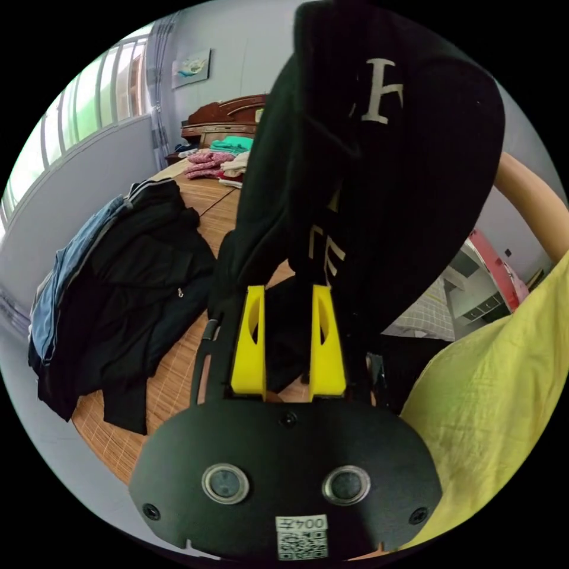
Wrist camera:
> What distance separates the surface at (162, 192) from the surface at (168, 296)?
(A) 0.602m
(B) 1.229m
(A)
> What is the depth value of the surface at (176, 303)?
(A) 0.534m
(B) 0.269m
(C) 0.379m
(A)
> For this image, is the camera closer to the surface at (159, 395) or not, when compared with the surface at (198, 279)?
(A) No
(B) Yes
(B)
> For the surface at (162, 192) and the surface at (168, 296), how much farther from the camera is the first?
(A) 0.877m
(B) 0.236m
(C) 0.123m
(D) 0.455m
(C)
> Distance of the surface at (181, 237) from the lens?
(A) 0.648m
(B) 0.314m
(A)
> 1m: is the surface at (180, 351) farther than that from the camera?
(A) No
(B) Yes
(A)
